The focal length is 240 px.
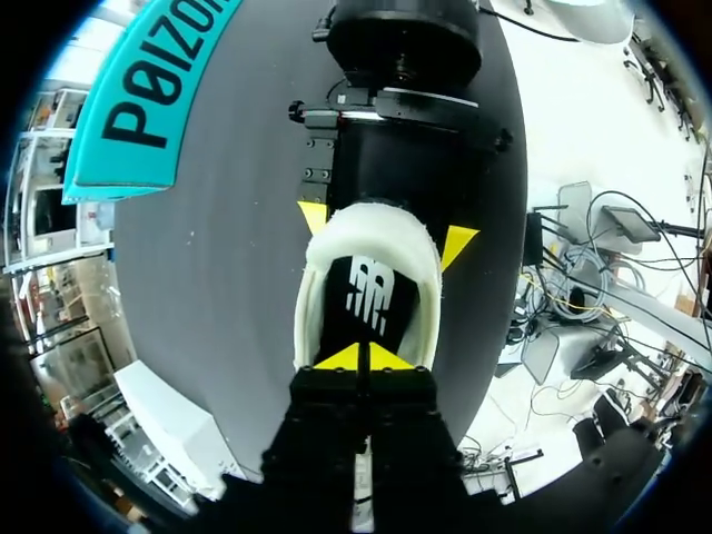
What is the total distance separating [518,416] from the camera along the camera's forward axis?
3.148 feet

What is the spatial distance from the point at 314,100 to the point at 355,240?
175mm

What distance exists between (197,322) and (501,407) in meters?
1.463

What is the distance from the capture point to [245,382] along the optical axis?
0.251m

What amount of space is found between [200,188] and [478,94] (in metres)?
0.310

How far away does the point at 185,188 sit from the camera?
0.734ft

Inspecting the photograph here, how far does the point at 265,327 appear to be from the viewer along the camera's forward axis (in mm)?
227

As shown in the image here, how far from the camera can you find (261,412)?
258mm

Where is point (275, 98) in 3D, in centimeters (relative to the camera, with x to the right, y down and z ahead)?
(-8.8, -16.8, 18.7)

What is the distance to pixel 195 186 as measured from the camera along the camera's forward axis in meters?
0.220

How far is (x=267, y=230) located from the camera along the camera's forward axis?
209 millimetres

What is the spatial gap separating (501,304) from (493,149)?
133 mm

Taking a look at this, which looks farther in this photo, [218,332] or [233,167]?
[218,332]

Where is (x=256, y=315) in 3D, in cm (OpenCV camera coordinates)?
(-11.0, 5.7, 22.6)

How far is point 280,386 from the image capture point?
0.239m

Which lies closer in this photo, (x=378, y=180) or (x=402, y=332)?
(x=402, y=332)

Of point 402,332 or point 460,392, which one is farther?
point 460,392

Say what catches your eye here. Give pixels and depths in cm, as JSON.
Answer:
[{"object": "black insole", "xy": [368, 300], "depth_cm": 15.4}]
